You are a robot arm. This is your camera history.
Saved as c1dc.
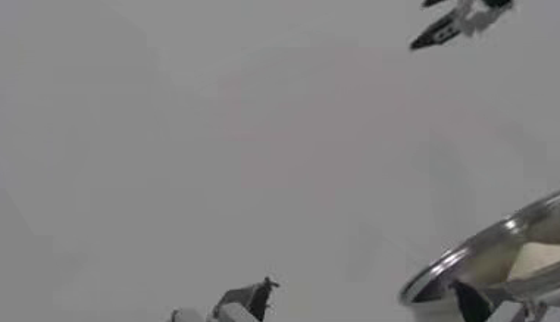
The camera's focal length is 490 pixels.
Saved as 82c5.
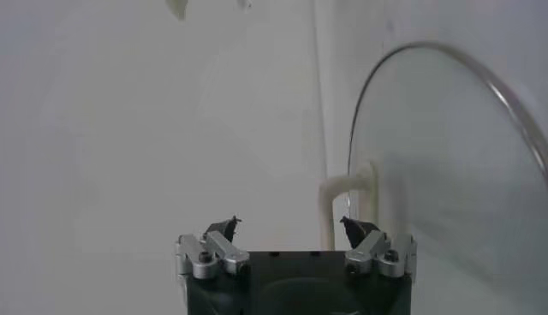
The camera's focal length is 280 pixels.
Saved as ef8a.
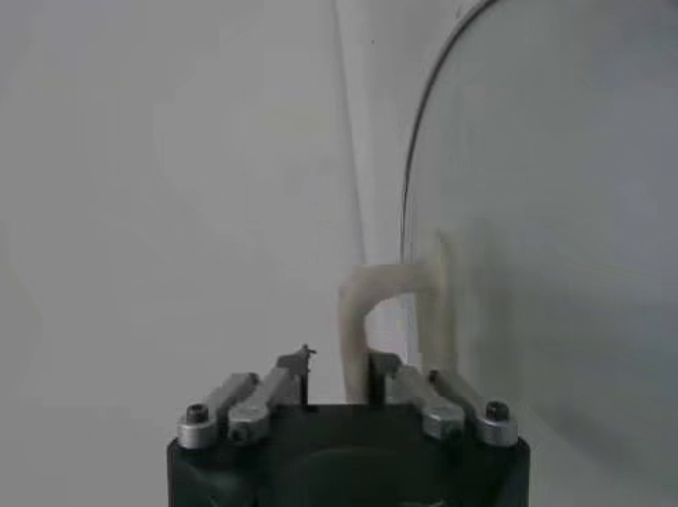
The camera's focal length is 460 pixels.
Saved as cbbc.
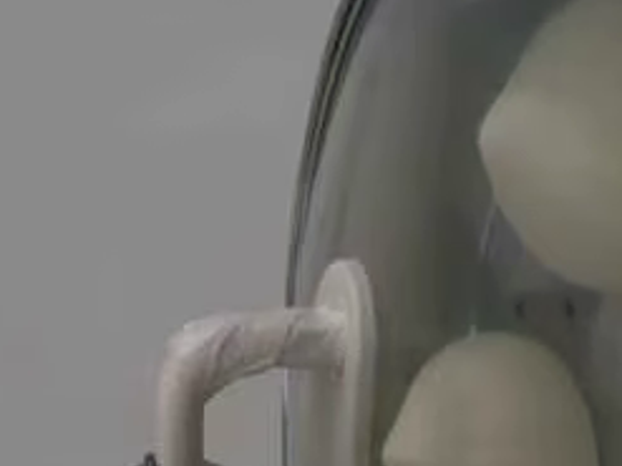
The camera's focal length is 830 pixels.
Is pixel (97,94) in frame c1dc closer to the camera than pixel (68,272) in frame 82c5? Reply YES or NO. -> NO
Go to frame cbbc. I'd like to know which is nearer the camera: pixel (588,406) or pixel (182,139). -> pixel (588,406)
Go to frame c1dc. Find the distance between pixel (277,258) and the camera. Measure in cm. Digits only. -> 58.6
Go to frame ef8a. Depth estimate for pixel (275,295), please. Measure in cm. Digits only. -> 47.6
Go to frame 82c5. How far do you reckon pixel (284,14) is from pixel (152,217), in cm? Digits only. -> 45.8
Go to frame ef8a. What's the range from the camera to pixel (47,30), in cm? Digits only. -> 45.5
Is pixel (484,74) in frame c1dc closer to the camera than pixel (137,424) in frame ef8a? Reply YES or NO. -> NO
